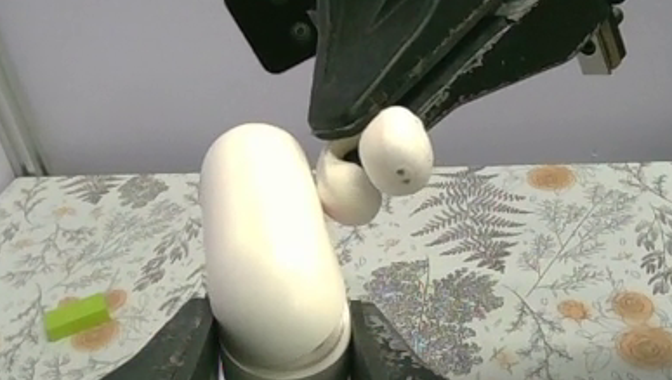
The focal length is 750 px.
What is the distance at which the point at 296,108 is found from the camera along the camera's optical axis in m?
0.76

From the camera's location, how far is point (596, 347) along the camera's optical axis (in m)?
0.49

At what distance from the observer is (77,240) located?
70.9 cm

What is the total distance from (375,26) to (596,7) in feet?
0.19

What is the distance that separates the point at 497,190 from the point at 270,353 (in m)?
0.57

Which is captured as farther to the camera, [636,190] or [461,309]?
[636,190]

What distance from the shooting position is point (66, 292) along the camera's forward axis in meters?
0.64

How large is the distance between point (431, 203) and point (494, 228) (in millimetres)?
66

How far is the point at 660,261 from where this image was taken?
55.7 cm

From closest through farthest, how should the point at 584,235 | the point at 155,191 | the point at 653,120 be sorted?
1. the point at 584,235
2. the point at 653,120
3. the point at 155,191

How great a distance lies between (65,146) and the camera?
84.3cm

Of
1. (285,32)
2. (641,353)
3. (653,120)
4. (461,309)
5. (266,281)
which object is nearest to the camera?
(266,281)

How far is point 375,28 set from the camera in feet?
0.58

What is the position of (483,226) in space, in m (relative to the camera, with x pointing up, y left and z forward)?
(-0.031, -0.121, 0.627)

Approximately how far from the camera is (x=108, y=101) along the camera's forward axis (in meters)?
0.80

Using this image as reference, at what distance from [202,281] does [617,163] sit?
37.7cm

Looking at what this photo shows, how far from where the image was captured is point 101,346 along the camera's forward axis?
1.869 ft

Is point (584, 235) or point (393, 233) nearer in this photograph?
point (584, 235)

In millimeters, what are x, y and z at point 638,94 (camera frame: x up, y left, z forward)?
(84, -268, 685)

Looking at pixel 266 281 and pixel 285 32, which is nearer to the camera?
pixel 266 281

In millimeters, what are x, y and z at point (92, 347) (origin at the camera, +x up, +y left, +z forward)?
(-124, 190, 568)

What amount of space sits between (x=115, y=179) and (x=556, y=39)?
0.68 metres

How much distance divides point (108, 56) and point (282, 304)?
70.2cm
